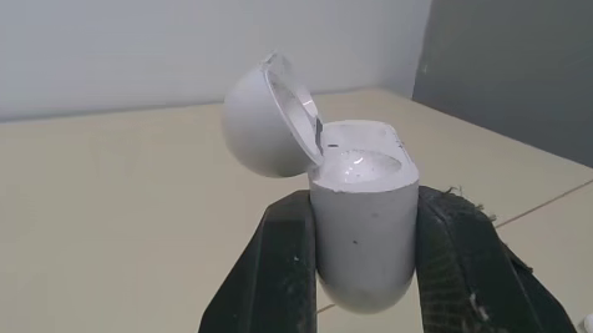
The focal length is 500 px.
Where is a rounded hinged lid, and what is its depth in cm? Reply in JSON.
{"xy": [270, 120], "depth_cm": 8.3}
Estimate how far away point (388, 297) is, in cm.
8.8
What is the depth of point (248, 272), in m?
0.070
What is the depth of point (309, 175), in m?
0.088
